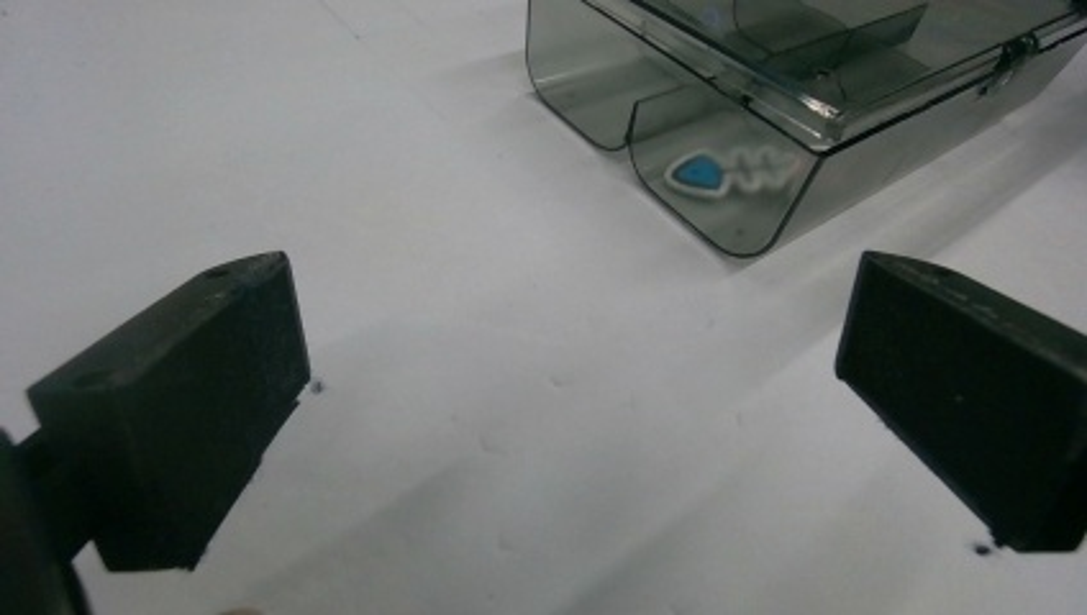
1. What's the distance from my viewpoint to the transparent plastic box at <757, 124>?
14.2 centimetres
